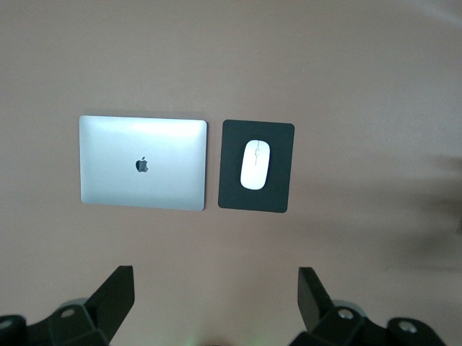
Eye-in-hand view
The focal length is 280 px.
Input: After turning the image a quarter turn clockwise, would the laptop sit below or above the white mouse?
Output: Above
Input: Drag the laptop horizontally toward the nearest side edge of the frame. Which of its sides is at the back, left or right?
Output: Right
